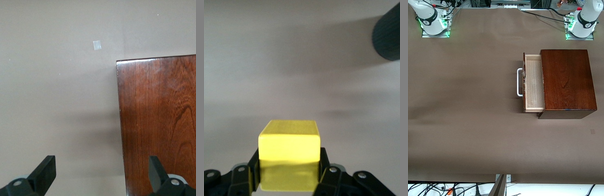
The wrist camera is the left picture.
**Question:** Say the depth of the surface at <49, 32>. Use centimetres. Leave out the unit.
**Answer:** 55.8

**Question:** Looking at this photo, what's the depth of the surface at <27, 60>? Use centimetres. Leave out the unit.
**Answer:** 57.9

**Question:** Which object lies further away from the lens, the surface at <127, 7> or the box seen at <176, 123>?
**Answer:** surface at <127, 7>

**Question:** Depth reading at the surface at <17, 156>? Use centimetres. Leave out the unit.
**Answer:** 63.5

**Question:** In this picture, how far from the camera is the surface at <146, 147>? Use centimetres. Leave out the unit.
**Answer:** 36.8

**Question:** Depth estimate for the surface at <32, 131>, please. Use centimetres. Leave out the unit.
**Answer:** 61.5

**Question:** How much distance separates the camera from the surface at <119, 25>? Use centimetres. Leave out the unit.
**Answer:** 53.1

